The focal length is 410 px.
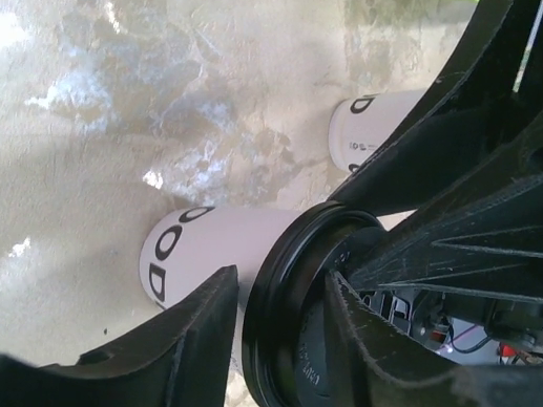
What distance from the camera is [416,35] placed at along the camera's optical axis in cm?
40.4

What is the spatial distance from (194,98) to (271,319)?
0.143 meters

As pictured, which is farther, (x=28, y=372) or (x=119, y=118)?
(x=119, y=118)

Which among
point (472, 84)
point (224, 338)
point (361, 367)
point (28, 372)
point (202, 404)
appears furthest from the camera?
point (472, 84)

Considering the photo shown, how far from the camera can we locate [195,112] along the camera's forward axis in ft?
0.768

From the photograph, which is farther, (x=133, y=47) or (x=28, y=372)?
(x=133, y=47)

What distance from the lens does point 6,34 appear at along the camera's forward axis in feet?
0.547

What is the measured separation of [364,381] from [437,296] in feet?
1.633

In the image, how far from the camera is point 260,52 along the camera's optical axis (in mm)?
261

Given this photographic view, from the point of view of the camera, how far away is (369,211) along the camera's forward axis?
0.183 metres

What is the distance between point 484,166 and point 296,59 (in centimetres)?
19.0

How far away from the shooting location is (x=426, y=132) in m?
0.159

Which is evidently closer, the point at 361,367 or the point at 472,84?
the point at 361,367

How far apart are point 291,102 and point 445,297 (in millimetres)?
369

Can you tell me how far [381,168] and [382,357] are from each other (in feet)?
0.357

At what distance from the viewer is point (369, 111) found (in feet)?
0.978

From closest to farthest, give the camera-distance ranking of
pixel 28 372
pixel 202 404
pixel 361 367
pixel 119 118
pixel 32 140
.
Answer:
pixel 28 372
pixel 361 367
pixel 202 404
pixel 32 140
pixel 119 118

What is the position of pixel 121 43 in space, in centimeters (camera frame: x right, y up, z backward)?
(-7.1, 7.6, -19.9)

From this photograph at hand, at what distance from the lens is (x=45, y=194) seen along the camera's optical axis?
0.185m

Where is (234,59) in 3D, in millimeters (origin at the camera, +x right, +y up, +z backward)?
(-22, 86, -248)

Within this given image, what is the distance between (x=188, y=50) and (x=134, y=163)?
0.068m

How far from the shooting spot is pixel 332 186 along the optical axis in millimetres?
339

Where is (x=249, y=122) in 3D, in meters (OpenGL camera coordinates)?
(-0.014, 0.052, -0.263)
